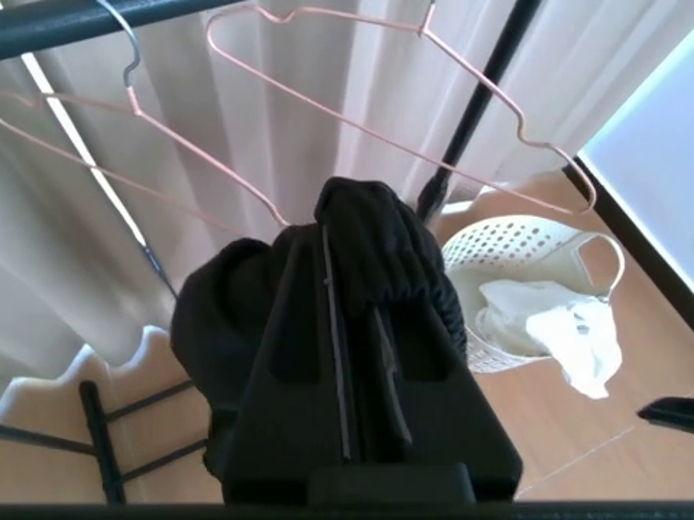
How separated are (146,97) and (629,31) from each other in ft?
3.517

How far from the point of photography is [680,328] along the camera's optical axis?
5.124 ft

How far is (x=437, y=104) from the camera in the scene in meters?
0.987

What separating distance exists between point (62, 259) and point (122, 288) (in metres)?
0.199

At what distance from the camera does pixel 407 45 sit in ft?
2.678

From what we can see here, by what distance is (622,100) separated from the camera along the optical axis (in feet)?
4.783

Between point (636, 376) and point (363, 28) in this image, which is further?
point (636, 376)

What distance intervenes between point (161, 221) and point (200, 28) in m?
0.397

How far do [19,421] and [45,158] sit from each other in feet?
3.148

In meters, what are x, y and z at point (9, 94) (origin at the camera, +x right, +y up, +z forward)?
(-0.395, 0.194, 0.515)

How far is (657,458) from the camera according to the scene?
4.484 feet

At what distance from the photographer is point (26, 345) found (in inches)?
40.91

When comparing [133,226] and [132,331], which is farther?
[132,331]

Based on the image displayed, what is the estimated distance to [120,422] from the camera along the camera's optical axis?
48.72 inches

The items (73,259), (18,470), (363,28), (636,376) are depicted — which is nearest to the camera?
(363,28)

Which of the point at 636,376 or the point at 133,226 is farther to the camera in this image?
the point at 636,376

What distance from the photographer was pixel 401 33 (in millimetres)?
789

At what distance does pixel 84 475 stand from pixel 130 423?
0.166 m

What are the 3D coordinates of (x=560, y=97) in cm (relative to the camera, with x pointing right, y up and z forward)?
(54.2, 41.7, 125.1)

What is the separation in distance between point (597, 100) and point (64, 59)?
136.5 cm

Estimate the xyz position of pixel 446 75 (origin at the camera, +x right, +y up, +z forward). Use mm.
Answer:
(185, 349, 910)

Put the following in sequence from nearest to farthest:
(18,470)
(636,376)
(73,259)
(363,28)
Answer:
(363,28), (73,259), (18,470), (636,376)

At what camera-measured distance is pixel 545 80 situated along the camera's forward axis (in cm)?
111.9
